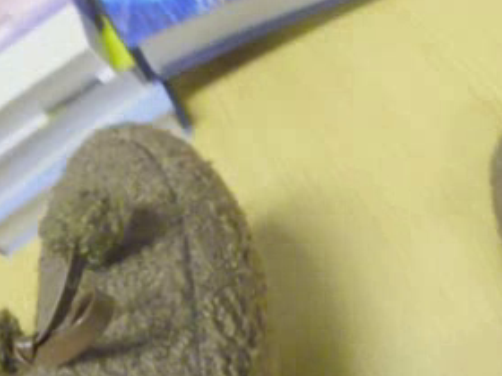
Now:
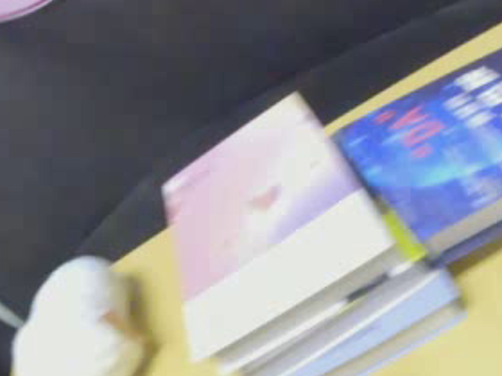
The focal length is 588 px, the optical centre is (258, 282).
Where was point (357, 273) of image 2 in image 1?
[56, 77]
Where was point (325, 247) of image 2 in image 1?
[29, 59]
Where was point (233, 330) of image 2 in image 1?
out of view
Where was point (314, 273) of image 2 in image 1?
[12, 83]
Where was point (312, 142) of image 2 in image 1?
out of view
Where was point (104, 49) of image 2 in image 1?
out of view
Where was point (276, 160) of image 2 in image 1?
out of view
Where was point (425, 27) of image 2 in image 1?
out of view
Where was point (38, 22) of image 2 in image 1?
out of view
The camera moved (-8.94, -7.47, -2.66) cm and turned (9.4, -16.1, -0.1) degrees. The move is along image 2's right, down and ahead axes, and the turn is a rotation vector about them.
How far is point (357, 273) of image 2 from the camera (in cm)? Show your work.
In image 1: (56, 77)
Lens distortion: too large to triangulate
Depth by eye ≈ 37.5 cm
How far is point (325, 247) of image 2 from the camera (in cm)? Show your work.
In image 1: (29, 59)
Lens distortion: too large to triangulate
Depth by eye ≈ 39.4 cm
